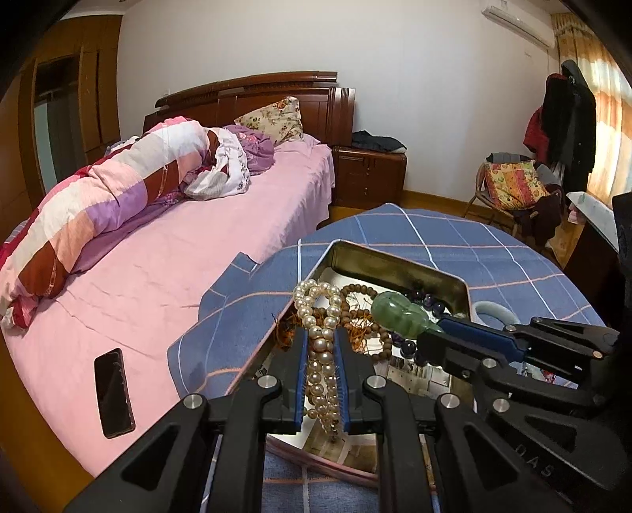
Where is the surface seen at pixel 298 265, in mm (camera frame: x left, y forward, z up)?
(23, 281, 8)

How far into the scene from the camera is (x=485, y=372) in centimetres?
7.8

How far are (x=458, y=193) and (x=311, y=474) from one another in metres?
2.39

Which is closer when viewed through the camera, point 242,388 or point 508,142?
point 242,388

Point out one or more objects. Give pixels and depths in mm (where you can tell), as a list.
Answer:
- green bracelet [399, 316]
- pink bed [166, 261]: 519 mm
- black phone [113, 393]
- white pearl necklace [320, 316]
- chair [482, 196]: 1184 mm
- open metal tin [399, 263]: 238 mm

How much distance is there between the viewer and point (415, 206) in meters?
1.91

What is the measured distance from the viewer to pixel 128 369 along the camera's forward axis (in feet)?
0.95

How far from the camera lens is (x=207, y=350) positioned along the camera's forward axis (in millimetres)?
211

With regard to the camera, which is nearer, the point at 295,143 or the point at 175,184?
the point at 175,184

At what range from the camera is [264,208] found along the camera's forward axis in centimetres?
76.1

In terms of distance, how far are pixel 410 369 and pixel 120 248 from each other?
788 millimetres

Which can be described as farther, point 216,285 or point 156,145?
point 156,145

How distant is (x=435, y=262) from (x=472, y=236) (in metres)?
0.14

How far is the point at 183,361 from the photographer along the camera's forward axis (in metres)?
0.25

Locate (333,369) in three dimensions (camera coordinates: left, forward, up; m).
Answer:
(-0.008, 0.119, -0.050)

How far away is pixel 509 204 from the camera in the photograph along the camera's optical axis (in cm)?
105.8

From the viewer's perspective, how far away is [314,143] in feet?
5.11

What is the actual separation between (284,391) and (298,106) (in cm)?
188.1
